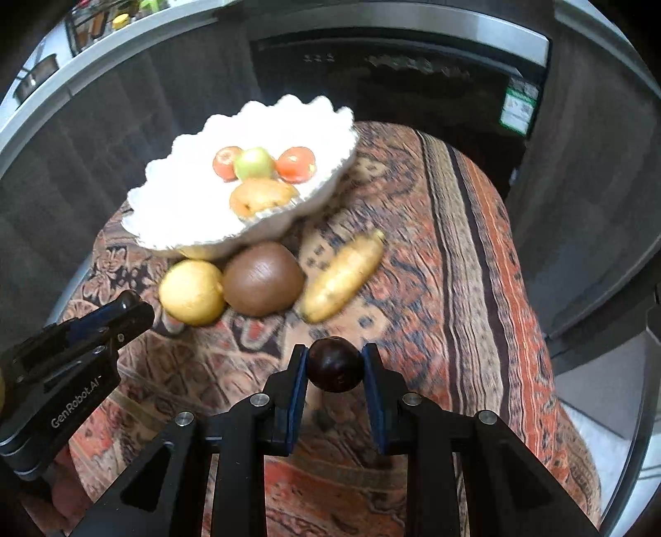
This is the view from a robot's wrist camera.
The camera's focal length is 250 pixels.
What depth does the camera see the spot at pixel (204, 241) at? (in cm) Approximately 17.0 cm
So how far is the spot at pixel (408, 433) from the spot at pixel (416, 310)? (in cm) Approximately 13.3 cm
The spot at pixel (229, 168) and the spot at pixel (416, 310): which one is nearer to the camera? The spot at pixel (416, 310)
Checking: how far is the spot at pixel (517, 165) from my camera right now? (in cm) Approximately 30.3 cm
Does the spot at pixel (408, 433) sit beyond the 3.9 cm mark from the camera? Yes
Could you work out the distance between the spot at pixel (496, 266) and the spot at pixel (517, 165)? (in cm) Approximately 25.5 cm
